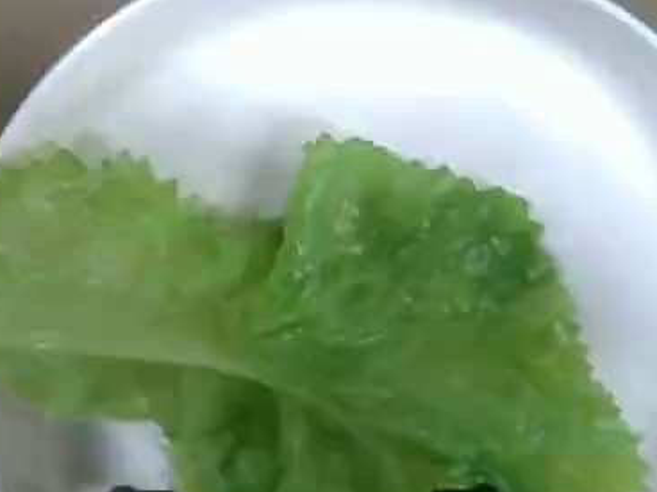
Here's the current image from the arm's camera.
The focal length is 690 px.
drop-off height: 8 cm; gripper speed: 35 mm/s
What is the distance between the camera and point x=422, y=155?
roughly 14.8 cm
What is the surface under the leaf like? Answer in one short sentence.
It is a smooth white surface with a rounded edge, like a plate.
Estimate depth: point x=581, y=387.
roughly 14.5 cm
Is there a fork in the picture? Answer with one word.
No
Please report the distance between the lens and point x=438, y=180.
roughly 14.6 cm
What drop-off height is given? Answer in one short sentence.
The drop-off height is 8 cm.
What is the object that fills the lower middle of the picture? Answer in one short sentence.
It is a green leaf of lettuce with a frilly edge.
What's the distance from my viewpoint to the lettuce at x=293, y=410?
roughly 14.6 cm
